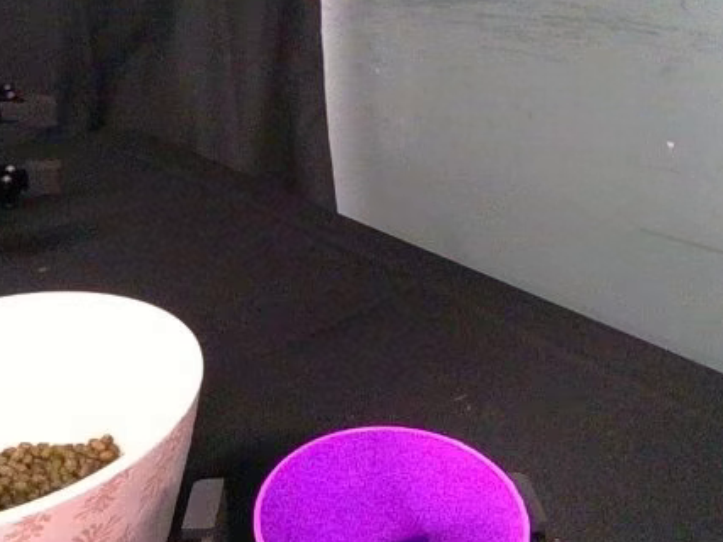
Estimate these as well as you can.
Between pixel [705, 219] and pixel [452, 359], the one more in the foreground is pixel [452, 359].
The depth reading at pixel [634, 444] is 31.4 centimeters.
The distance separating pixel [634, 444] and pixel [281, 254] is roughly 27.5 centimeters.
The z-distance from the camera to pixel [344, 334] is 39.6 centimeters.
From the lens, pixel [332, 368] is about 36.7 centimeters away.
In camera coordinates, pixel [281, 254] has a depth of 49.8 centimeters.
